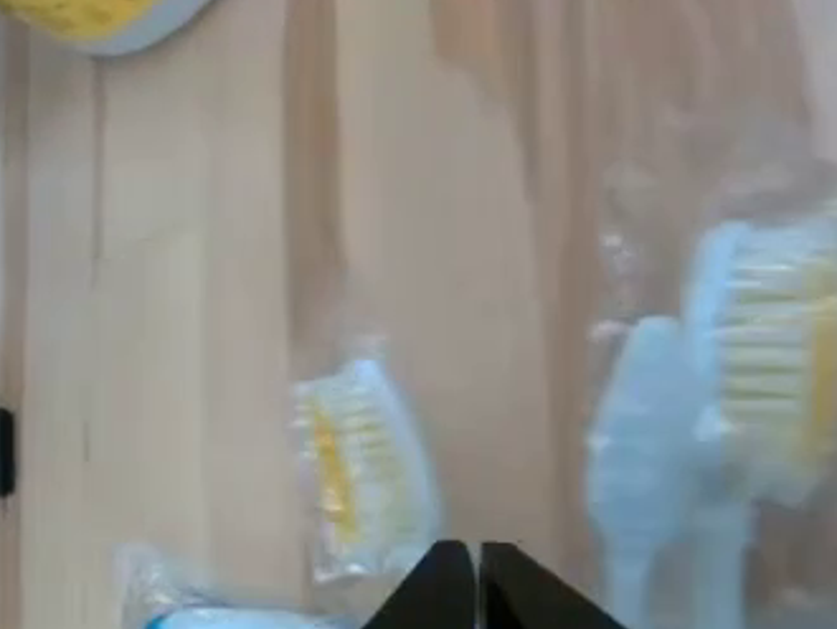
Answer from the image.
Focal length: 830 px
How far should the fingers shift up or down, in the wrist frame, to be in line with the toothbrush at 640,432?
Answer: 11 mm up.
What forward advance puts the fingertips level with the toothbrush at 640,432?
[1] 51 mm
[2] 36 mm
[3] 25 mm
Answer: [3] 25 mm
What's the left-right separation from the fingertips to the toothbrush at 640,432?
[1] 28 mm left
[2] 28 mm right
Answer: [2] 28 mm right
